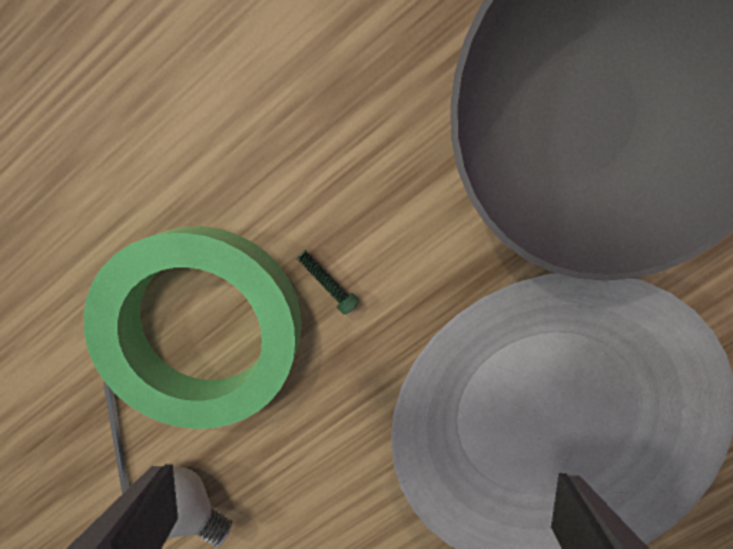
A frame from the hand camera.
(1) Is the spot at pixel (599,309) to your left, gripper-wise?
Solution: No
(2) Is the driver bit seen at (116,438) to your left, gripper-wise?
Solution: Yes
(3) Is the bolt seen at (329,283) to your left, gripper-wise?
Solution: Yes
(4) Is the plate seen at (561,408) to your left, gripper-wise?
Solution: No
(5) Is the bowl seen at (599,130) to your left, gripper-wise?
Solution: No
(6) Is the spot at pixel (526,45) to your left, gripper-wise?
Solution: No
